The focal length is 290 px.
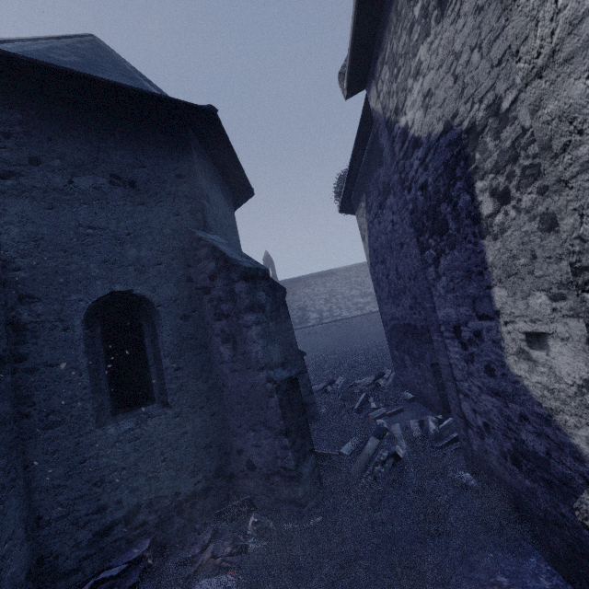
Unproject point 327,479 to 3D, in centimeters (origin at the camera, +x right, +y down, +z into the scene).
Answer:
(51, 292, 464)

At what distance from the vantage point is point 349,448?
18.7ft

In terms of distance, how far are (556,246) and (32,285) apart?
5.77 metres

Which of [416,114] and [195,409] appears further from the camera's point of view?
[195,409]

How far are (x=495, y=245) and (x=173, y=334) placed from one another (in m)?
4.58

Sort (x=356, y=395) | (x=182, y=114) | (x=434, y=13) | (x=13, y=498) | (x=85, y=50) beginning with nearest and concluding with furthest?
(x=434, y=13), (x=13, y=498), (x=182, y=114), (x=85, y=50), (x=356, y=395)

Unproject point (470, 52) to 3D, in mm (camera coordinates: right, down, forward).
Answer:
(1535, -2104, 2564)

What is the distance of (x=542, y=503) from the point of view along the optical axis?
2.96 meters

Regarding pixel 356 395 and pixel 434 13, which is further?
pixel 356 395

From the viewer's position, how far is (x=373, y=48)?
455 cm

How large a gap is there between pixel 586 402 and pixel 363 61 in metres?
5.33

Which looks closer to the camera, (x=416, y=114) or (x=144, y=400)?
(x=416, y=114)

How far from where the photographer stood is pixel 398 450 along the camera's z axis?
5.08 metres

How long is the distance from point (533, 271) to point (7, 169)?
6.39 m

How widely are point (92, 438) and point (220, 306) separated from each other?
251 centimetres

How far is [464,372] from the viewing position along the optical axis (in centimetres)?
399

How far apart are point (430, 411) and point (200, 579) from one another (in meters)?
6.50

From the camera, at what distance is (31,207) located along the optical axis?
4.18 metres

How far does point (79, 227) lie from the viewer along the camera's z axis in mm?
4453

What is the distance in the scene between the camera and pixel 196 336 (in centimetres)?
509

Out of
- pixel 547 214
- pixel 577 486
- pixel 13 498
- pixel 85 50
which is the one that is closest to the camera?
pixel 547 214

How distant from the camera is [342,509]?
3.99 metres

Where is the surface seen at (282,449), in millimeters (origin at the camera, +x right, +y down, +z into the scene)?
(-174, 2347, 4457)
